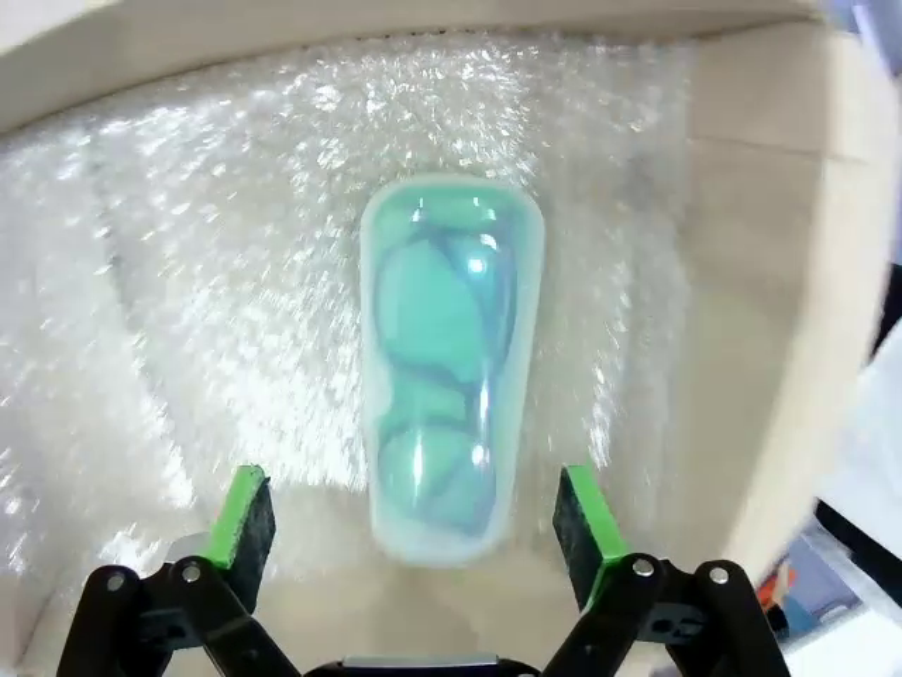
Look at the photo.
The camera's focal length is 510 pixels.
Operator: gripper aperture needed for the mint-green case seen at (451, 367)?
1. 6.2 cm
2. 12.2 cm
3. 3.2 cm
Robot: 1. 6.2 cm
